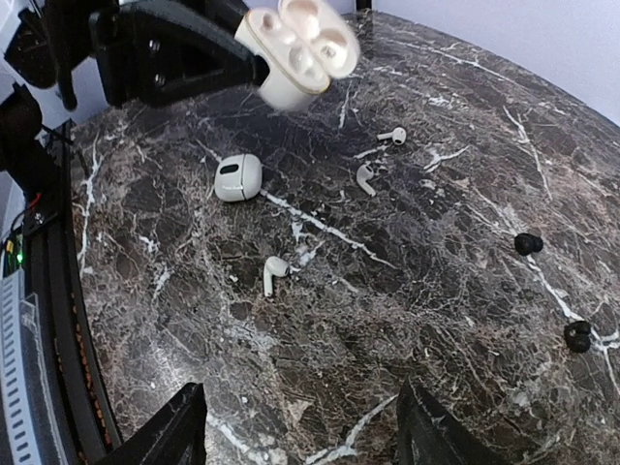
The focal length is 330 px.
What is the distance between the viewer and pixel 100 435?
0.19m

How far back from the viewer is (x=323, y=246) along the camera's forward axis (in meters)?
0.27

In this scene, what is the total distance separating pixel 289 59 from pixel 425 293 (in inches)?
7.20

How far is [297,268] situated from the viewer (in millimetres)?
257

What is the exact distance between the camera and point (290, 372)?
20.8 centimetres

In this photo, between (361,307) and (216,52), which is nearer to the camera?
(216,52)

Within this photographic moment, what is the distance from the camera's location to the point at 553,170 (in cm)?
28.6

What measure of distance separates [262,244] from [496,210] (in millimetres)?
212

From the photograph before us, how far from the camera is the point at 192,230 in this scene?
295 millimetres

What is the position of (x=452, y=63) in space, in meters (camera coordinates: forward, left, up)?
(0.445, -0.243, 0.271)

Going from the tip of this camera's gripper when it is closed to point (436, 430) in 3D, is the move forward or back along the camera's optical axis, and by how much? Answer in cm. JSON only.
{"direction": "back", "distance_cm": 3.0}

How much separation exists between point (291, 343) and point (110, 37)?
0.22 metres

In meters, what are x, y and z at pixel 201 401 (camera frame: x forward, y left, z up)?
(0.089, 0.030, -0.051)

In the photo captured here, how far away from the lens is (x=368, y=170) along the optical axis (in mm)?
303

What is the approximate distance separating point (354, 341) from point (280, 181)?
169mm

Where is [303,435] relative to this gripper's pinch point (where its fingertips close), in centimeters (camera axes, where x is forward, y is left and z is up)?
(8.7, -0.1, -7.4)

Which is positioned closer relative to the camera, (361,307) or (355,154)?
(361,307)

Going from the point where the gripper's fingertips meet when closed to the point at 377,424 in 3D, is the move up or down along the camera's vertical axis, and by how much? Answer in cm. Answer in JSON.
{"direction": "down", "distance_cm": 6.7}

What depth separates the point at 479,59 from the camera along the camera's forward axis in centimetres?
45.2

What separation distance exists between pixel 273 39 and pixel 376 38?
508 mm

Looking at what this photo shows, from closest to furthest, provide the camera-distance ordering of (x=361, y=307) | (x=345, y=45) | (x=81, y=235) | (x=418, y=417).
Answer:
(x=418, y=417) → (x=345, y=45) → (x=361, y=307) → (x=81, y=235)

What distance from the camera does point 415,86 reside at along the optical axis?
403 mm

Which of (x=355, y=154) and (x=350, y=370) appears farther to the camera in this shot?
(x=355, y=154)

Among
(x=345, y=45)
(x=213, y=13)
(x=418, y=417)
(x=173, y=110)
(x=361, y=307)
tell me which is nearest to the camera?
(x=418, y=417)

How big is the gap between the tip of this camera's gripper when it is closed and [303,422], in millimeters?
114

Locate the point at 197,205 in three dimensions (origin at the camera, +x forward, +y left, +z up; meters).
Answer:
(0.313, 0.101, 0.027)

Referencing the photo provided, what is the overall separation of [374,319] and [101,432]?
225 millimetres
